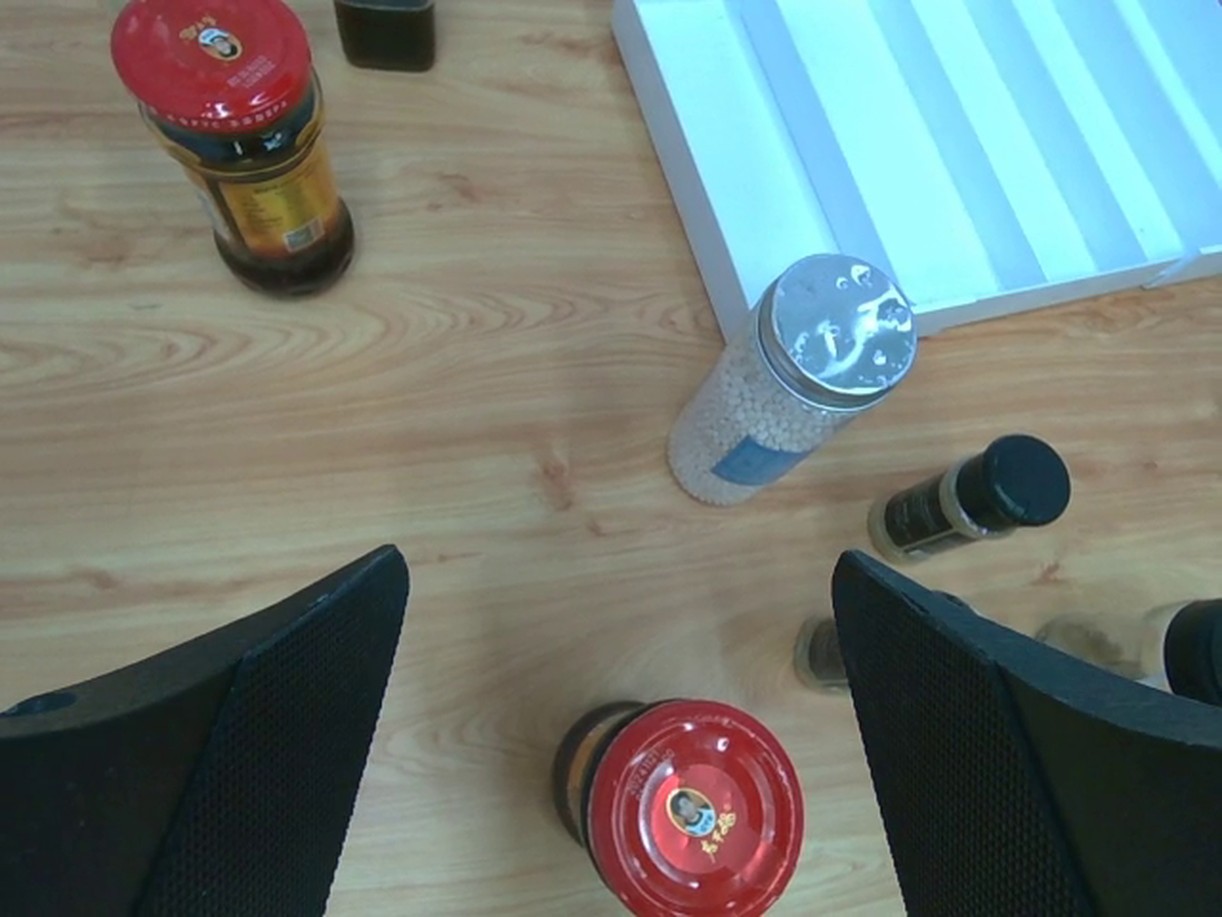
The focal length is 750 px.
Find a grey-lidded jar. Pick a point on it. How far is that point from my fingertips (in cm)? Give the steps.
Where the fingertips would meet: pixel (618, 567), depth ≈ 14.9 cm
Grey-lidded jar: pixel (825, 344), depth ≈ 26.1 cm
Forward = object depth - fingertip depth = 26.1 - 14.9 = 11.2 cm
Right of the fingertips ≈ 7.2 cm
Down from the fingertips ≈ -6.2 cm
Distance = √(forward² + right² + down²) = √(11.2² + 7.2² + (-6.2)²) = 14.7 cm
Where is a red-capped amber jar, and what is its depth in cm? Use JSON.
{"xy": [218, 75], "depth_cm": 26.2}
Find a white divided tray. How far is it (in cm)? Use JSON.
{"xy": [1016, 153], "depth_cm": 50.8}
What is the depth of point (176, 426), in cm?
35.5
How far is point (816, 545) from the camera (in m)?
0.399
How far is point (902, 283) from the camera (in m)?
0.454
